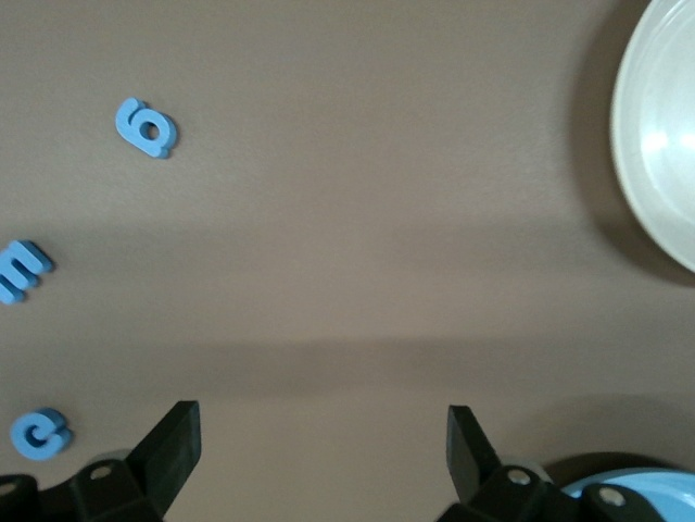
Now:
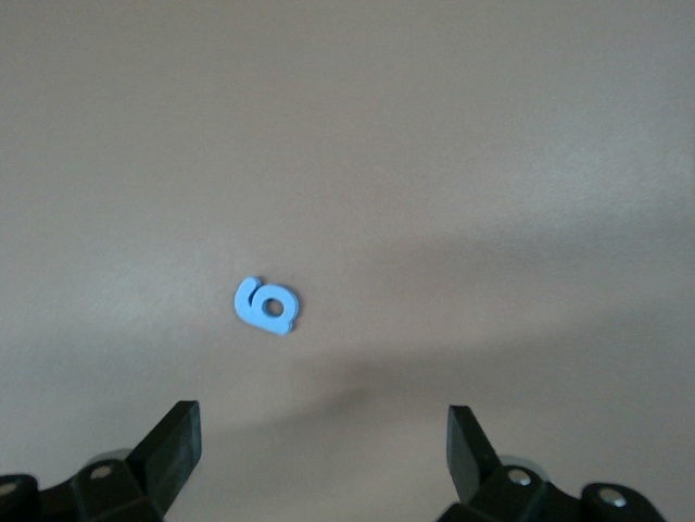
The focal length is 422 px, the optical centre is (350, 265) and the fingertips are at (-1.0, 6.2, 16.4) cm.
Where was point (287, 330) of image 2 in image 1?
[159, 154]
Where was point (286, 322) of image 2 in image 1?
[159, 146]
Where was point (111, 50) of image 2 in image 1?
out of view
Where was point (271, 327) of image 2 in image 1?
[144, 147]
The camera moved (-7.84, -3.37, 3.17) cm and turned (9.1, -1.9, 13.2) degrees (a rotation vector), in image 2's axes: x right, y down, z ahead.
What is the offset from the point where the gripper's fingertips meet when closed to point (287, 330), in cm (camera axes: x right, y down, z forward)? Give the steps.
Same point in image 1: (159, 154)
Lens distortion: small
With the camera's turn undone = (159, 154) rotated by (-9.1, 1.9, -13.2) degrees = (167, 267)
Shift in x = 167 - 287 = -120 px
Pixels from centre = 167 - 350 = -183 px
Depth = (focal length * move right - pixels from centre * move ahead) / shift = (422 * (-7.84) - (-183) * 3.17) / (-120) = (-3308.48 - (-580.11)) / (-120) = -2728.37 / (-120) = 22.7 cm
Right of the camera = (x - centre x) * depth / focal length = (287 - 350) * 22.7 / 422 = -3.4 cm
Down from the camera = (y - centre y) * depth / focal length = (330 - 265) * 22.7 / 422 = 3.5 cm
From the fingertips = (right, down, depth) - fingertips = (-3.4, 3.5, 22.7) - (-1.0, 6.2, 16.4) = (-2.4, -2.7, 6.3) cm
Is that point where the fingertips would close? no
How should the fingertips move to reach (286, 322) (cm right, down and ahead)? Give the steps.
Same point in image 1: (159, 146)
Lens distortion: small
With the camera's turn undone = (159, 146) rotated by (-9.1, 1.9, -13.2) degrees = (166, 259)
Shift in x = 166 - 286 = -120 px
Pixels from centre = 166 - 350 = -184 px
Depth = (focal length * move right - pixels from centre * move ahead) / shift = (422 * (-7.84) - (-184) * 3.17) / (-120) = (-3308.48 - (-583.28)) / (-120) = -2725.2 / (-120) = 22.7 cm
Right of the camera = (x - centre x) * depth / focal length = (286 - 350) * 22.7 / 422 = -3.4 cm
Down from the camera = (y - centre y) * depth / focal length = (322 - 265) * 22.7 / 422 = 3.1 cm
From the fingertips = (right, down, depth) - fingertips = (-3.4, 3.1, 22.7) - (-1.0, 6.2, 16.4) = (-2.4, -3.1, 6.3) cm
Is that point where the fingertips would close? no
